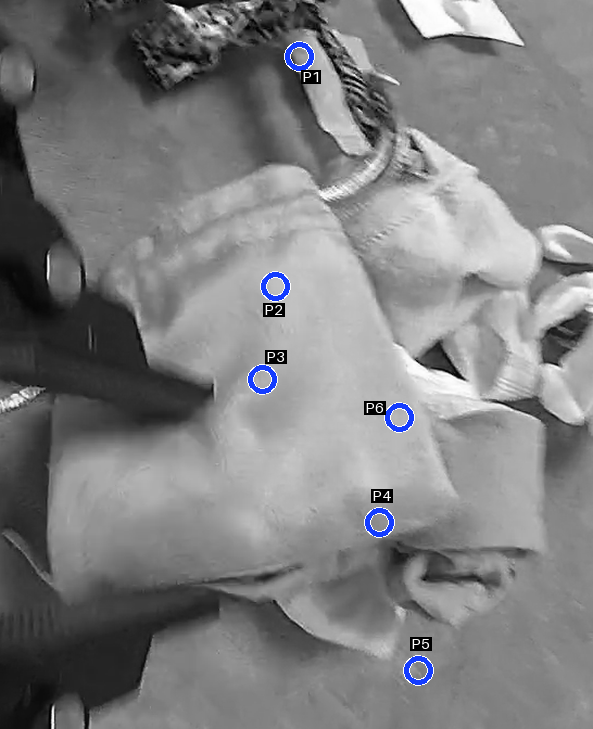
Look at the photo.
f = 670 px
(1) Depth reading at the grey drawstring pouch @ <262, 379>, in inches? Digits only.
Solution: 5.0
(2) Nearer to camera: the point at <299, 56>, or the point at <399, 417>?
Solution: point at <399, 417>
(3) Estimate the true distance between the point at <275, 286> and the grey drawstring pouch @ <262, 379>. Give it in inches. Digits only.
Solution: 0.9
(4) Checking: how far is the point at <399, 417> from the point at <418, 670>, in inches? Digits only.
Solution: 3.7
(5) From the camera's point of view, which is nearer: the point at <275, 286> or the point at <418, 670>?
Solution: point at <275, 286>
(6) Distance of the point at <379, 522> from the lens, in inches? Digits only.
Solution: 4.7
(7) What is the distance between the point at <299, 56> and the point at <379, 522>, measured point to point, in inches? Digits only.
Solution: 6.4
